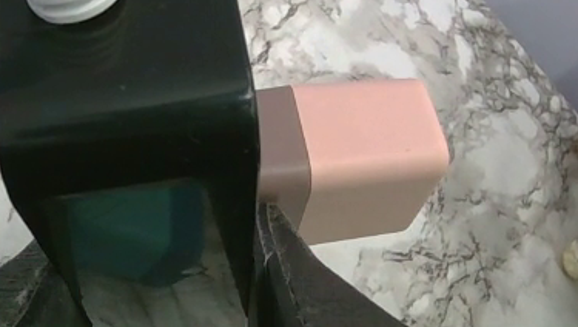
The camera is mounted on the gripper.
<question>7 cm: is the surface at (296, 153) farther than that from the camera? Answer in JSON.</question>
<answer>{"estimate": true}</answer>
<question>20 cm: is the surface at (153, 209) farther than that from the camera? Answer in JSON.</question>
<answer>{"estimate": false}</answer>
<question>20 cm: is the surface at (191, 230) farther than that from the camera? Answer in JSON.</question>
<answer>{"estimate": false}</answer>
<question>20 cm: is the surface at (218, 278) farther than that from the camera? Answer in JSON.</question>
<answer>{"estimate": false}</answer>
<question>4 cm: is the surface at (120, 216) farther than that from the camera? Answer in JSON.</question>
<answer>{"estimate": true}</answer>
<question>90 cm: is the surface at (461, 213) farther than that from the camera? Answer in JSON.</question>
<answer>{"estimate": false}</answer>
